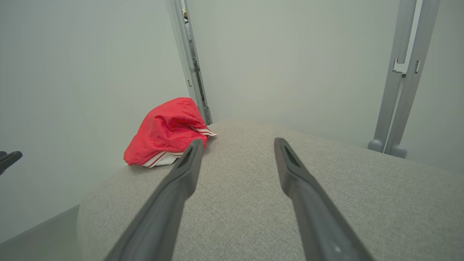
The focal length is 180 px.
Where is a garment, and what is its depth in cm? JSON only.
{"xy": [173, 126], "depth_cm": 42.2}
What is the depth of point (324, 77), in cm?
65.4
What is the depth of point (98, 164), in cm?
77.6
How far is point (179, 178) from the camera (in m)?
0.081
